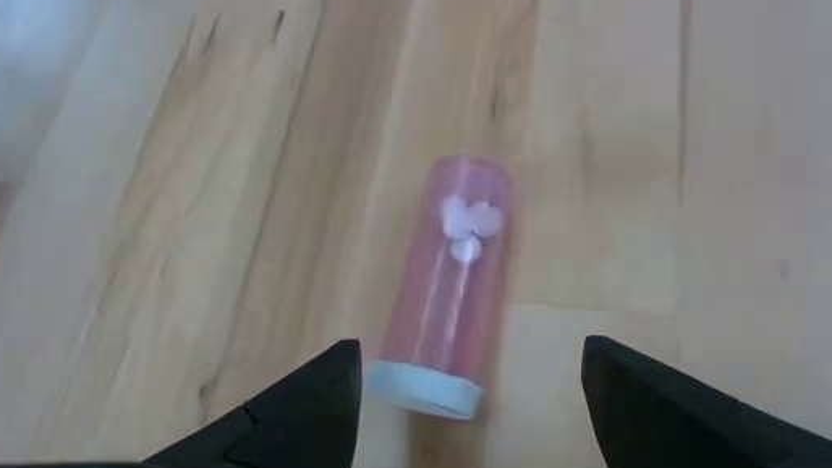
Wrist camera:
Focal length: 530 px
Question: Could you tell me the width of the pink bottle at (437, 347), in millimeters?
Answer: About 27 millimeters

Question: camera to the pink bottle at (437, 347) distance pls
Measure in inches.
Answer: About 5.3 inches

